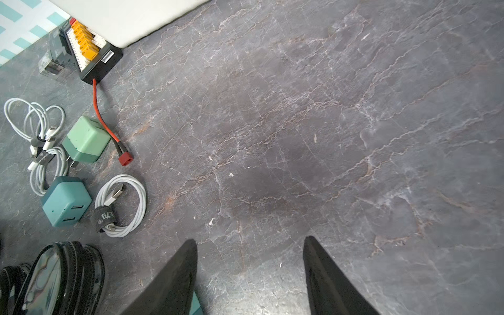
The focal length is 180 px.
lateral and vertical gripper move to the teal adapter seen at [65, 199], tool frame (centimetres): left by 22.0; down by 5.4
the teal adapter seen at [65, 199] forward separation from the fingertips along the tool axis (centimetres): 10.1
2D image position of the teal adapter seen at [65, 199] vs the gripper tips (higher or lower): higher
